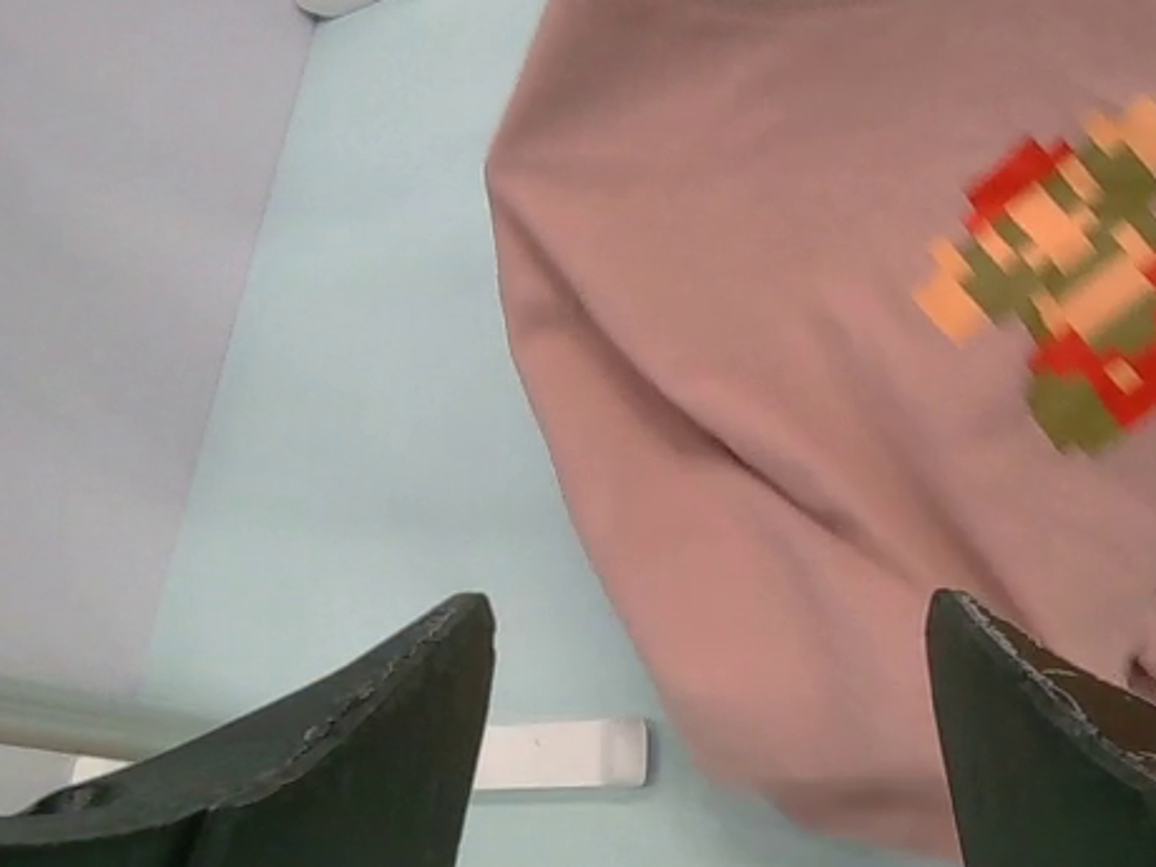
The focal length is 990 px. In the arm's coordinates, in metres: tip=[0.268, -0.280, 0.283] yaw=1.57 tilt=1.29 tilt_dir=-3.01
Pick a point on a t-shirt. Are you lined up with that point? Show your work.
T-shirt: at (888, 187)
Where the gripper would land if it went straight down: (1013, 785)
Gap right in the picture ≈ 0.001 m
Gap up in the picture ≈ 0.188 m
Picture right, in the arm's axes = (cos(yaw), sin(yaw)) = (cos(1.57), sin(1.57)) = (0.001, 1.000)
Picture up, in the arm's axes = (-sin(yaw), cos(yaw)) = (-1.000, 0.001)
Move = gap right × picture right + gap up × picture up = 0.001 × (0.001, 1.000) + 0.188 × (-1.000, 0.001) = (-0.188, 0.001) m
Goal = tip + move = (0.268, -0.280) + (-0.188, 0.001) = (0.080, -0.279) m
Length of the move = √((-0.188)² + 0.001²) = 0.188 m
Lined up (within 0.02 m)? 0.188 ≥ 0.02, so no
